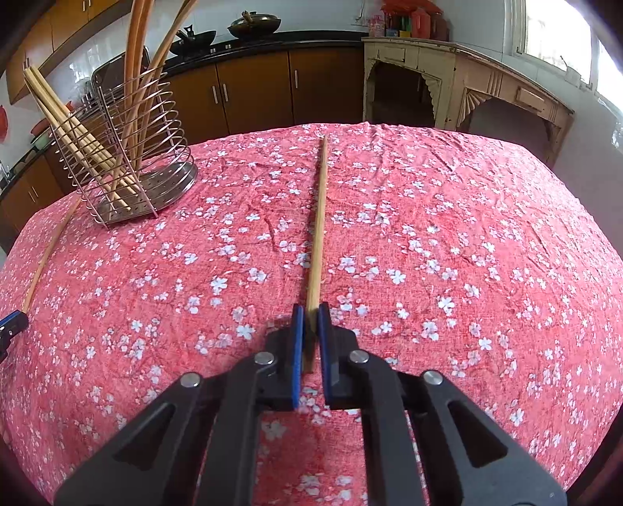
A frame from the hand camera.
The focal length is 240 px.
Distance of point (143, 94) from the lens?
About 12.2 cm
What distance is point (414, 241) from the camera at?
About 16.1 cm
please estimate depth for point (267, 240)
About 16.6 cm
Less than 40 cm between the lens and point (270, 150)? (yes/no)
Yes
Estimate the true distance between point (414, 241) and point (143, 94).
About 24.1 cm
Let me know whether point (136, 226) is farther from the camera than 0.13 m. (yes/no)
Yes
